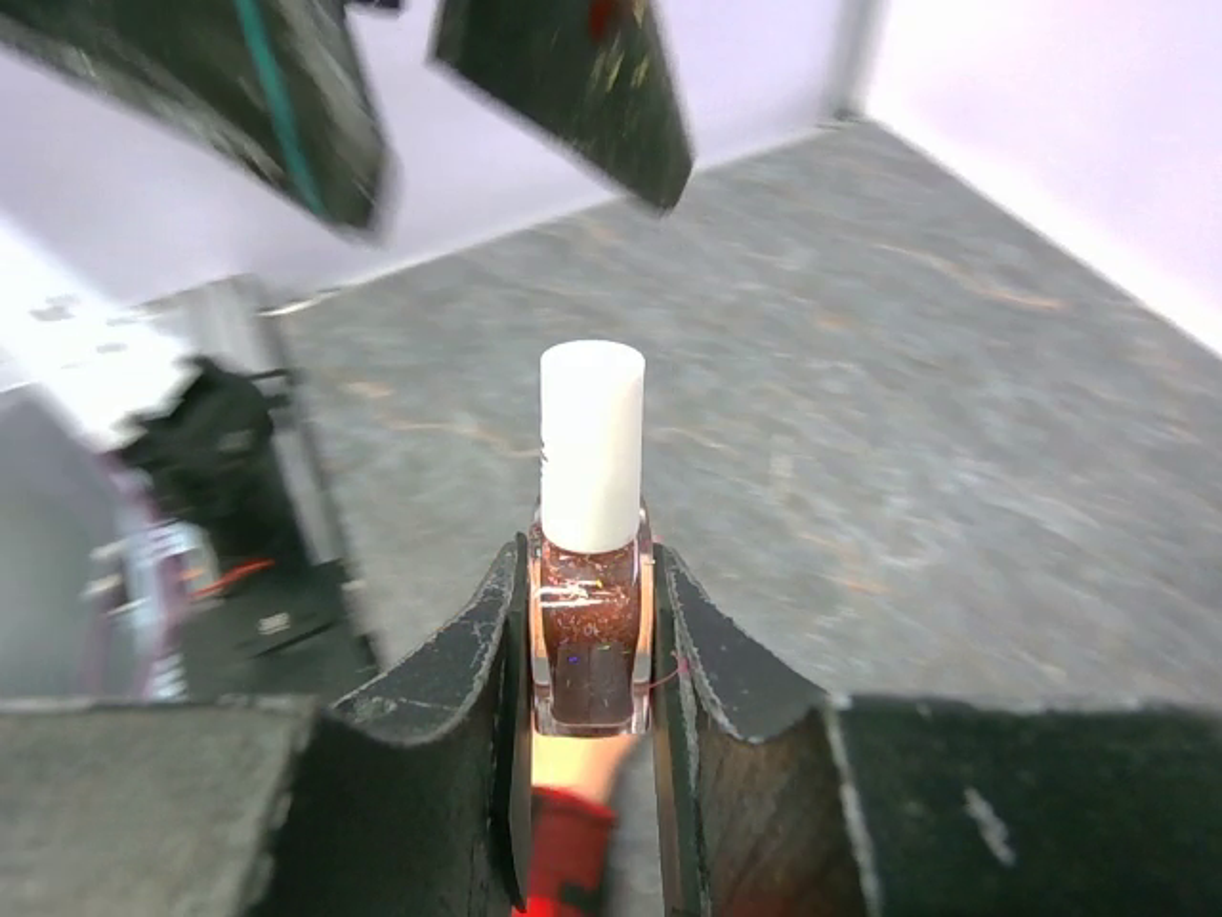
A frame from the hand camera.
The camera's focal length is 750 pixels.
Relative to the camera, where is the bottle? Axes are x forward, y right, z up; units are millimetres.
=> (118, -2, -13)
